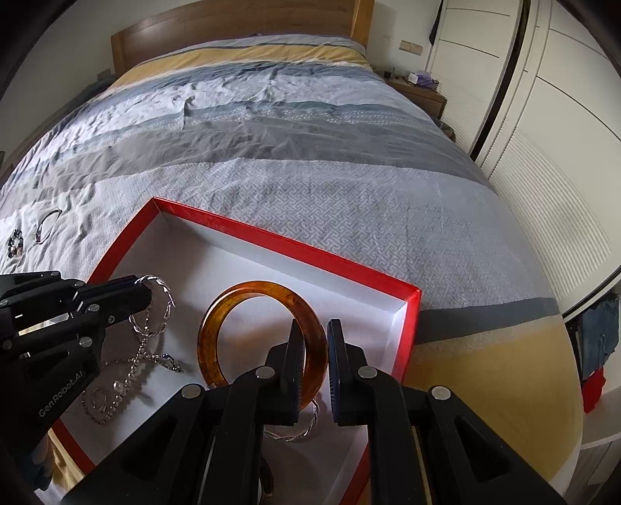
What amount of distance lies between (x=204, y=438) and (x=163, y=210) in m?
0.17

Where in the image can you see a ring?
(98,400)

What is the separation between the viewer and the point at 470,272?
0.601 feet

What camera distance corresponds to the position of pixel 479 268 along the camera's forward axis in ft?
0.61

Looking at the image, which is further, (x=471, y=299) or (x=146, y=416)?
(x=471, y=299)

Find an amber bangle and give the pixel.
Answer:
(248, 289)

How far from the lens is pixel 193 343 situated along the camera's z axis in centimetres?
13.8

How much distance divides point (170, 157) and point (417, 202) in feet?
0.99

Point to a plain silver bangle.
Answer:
(46, 223)

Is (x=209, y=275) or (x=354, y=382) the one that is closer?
(x=354, y=382)

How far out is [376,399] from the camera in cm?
6.1

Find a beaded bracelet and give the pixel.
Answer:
[15, 244]

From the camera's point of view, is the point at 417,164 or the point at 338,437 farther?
the point at 417,164

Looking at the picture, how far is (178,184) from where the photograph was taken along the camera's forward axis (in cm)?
21.5

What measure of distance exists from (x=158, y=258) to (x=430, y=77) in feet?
5.81

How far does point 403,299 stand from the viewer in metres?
0.14

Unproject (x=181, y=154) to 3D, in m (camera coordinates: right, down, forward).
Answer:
(-0.173, -0.142, 0.250)

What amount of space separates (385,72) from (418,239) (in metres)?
1.56

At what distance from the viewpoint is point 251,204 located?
0.665 feet

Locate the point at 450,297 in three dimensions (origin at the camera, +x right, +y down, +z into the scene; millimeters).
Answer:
(106, 26, 166)

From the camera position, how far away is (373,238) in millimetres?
191
